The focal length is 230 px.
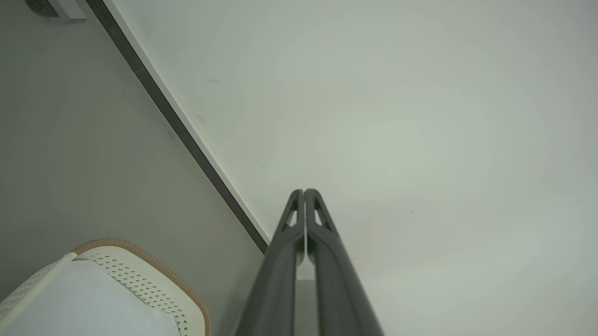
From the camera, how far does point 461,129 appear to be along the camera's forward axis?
23.39 inches

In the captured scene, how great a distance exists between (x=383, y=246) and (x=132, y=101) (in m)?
0.93

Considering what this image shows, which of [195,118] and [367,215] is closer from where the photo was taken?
[195,118]

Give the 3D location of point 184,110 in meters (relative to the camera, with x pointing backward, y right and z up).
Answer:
(-0.655, -0.334, 0.200)

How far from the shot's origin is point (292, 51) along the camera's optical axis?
54.3 cm

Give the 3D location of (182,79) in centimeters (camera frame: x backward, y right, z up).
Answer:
(-60.6, -31.6, 27.1)

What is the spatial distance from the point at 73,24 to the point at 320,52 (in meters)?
0.52

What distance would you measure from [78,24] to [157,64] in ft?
0.59

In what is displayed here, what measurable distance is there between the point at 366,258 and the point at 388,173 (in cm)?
39.1

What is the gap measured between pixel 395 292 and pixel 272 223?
0.64 m

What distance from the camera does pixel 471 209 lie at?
72.1 cm

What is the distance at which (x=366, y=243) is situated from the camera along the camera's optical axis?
2.801ft

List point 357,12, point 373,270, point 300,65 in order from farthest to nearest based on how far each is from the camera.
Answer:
point 373,270, point 300,65, point 357,12

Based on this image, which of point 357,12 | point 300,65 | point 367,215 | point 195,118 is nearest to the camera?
point 357,12

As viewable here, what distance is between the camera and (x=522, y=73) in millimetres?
502

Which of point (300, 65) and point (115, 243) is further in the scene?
point (300, 65)

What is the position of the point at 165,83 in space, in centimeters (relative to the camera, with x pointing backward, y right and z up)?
(-61.3, -36.9, 26.5)

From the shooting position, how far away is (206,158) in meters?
0.72

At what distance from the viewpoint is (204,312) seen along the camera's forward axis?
0.44 meters

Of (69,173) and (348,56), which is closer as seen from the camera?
(69,173)

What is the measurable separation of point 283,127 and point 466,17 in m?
0.49

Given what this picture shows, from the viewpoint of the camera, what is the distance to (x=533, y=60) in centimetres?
48.4

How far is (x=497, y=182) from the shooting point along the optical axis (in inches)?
25.95
